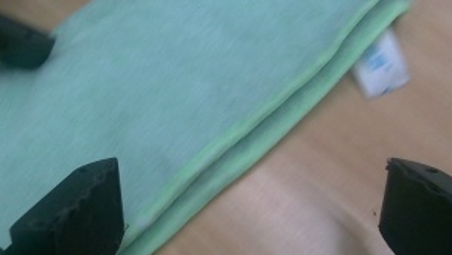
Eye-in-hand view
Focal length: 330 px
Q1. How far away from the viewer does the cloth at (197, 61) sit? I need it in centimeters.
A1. 14.9 centimeters

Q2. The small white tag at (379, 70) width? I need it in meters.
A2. 0.022 meters

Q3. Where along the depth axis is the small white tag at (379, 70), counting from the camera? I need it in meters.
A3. 0.143 meters

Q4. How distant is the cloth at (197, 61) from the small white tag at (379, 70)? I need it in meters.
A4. 0.080 meters

